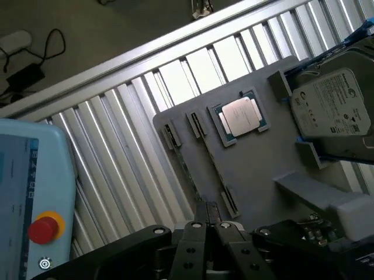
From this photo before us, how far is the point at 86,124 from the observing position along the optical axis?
1.052ft

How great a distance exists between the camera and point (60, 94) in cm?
32.0

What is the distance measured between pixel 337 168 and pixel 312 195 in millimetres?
122

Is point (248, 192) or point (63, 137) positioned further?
point (248, 192)

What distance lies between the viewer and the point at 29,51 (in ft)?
3.930

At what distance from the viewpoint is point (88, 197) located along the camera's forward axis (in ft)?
1.054

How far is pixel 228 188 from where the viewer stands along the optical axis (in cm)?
29.1

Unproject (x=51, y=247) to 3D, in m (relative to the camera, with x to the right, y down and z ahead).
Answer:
(-0.170, 0.133, 0.287)

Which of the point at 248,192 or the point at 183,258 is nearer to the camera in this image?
the point at 183,258

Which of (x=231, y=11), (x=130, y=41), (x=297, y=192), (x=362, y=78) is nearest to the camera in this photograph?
(x=362, y=78)

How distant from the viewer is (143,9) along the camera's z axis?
1162 mm

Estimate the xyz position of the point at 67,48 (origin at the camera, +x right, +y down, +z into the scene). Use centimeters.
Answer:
(-62.1, -49.5, 118.9)

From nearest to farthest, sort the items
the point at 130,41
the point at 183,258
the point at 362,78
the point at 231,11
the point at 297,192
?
the point at 183,258
the point at 362,78
the point at 297,192
the point at 231,11
the point at 130,41

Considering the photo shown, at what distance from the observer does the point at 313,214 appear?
278mm

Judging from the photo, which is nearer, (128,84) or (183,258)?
(183,258)

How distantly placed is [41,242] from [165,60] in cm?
27.1

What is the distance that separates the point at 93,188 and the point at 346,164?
351mm

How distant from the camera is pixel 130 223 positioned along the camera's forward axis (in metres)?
0.322

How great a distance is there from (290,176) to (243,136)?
3.11 inches

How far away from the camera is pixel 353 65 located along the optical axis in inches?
6.94

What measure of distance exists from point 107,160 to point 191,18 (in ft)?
3.462

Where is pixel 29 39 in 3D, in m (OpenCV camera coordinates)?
(-0.822, -0.539, 1.190)

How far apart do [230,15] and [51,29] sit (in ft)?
4.069
